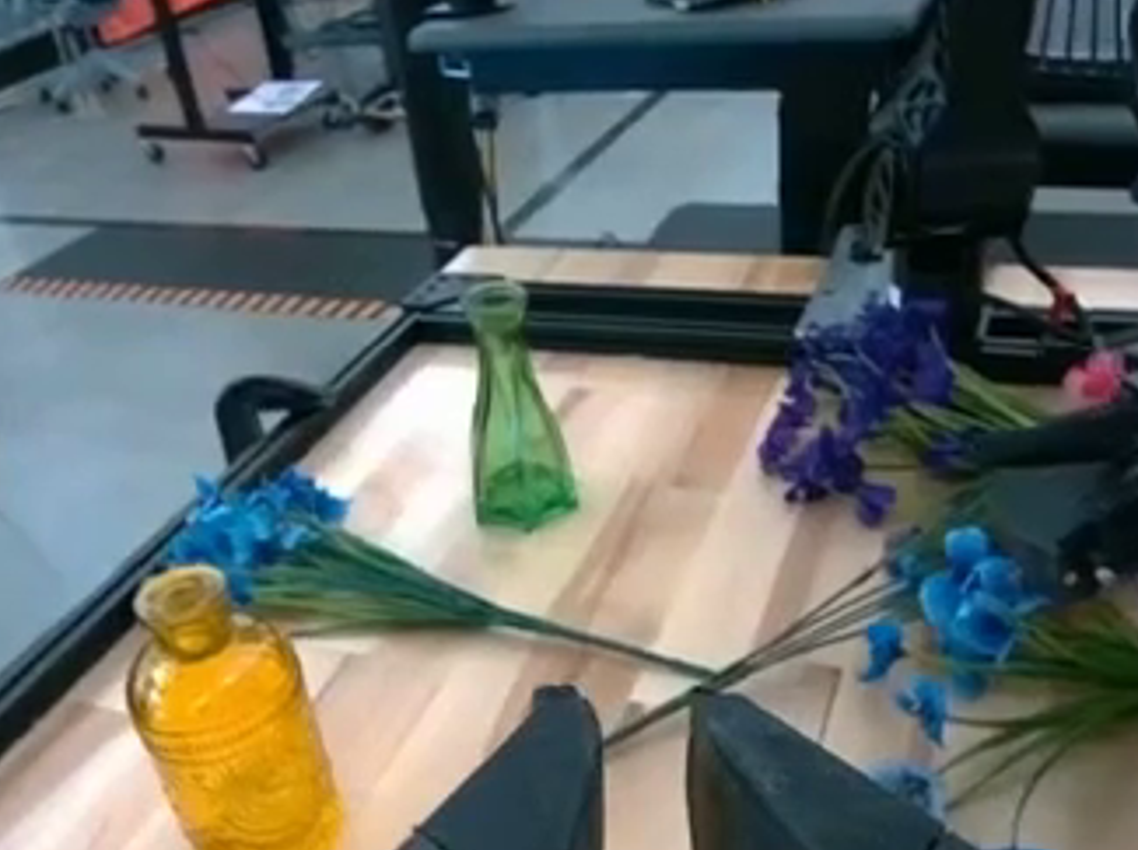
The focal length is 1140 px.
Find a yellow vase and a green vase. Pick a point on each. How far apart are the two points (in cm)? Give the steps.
Yellow vase: pixel (218, 683), depth ≈ 41.1 cm
Green vase: pixel (519, 459), depth ≈ 62.7 cm
Difference across the image ≈ 14.2 cm
Depth difference = 62.7 - 41.1 = 21.6 cm
Total distance = √(difference across the image² + depth difference²) = √(14.2² + 21.6²) = 25.8 cm
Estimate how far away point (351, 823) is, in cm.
47.2
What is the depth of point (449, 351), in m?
0.821
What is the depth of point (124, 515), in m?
2.364
